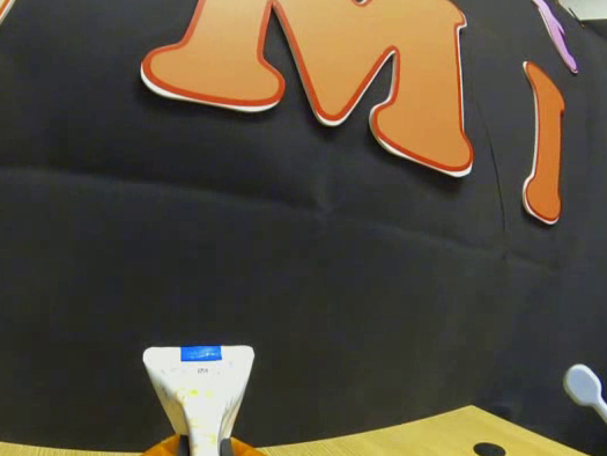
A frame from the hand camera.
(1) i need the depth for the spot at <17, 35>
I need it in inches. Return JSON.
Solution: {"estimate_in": 8.1}
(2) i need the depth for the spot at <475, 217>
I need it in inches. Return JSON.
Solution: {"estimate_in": 17.5}
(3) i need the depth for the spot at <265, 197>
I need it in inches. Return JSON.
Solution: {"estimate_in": 12.7}
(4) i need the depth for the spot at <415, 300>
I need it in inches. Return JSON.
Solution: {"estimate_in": 17.1}
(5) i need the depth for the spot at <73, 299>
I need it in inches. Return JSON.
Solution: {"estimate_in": 10.2}
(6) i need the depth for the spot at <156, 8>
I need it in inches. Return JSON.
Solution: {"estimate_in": 10.1}
